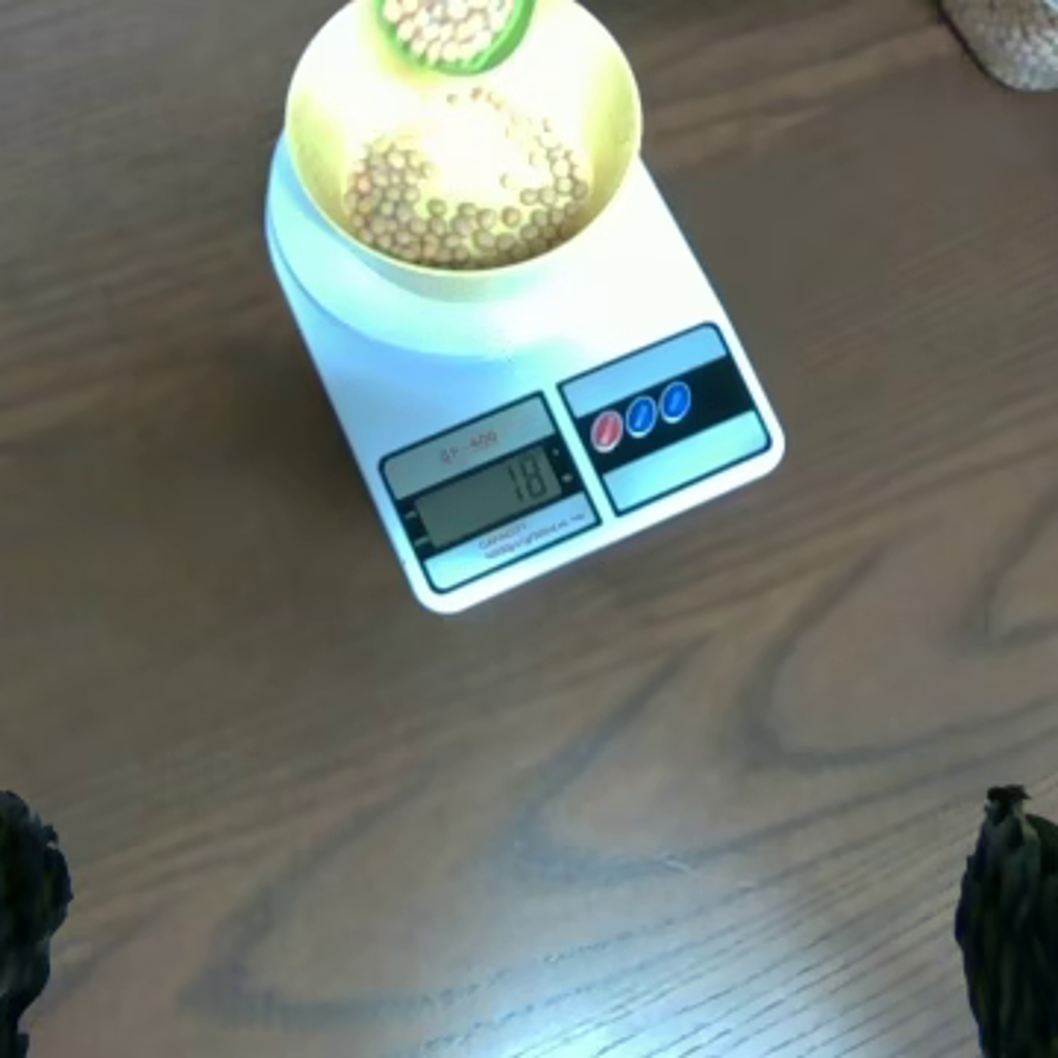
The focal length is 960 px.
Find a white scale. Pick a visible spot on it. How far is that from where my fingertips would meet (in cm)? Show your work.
Where the fingertips would meet: pixel (512, 867), depth: about 9.5 cm
White scale: pixel (556, 415), depth: about 35.8 cm
Forward = object depth - fingertip depth = 35.8 - 9.5 = 26.3 cm
Right of the fingertips: about 1.4 cm
Down from the fingertips: about -7.6 cm
Distance = sqrt(forward^2 + right^2 + down^2) = sqrt(26.3^2 + 1.4^2 + (-7.6)^2) = 27.4 cm
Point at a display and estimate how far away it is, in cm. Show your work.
Position in the image: (509, 486)
Edges: (425, 525), (551, 469)
Size in the image = sqrt((551 - 425)^2 + (525 - 469)^2) = 138 px
Actual size: about 5.1 cm
Distance = focal length * actual size / size in the image = 960 * 5.1 / 138 = 35.5 cm
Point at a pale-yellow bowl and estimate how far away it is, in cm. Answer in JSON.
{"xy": [360, 92], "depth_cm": 34.3}
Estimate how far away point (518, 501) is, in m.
0.353
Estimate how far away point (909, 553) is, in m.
0.368
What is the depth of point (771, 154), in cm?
41.1
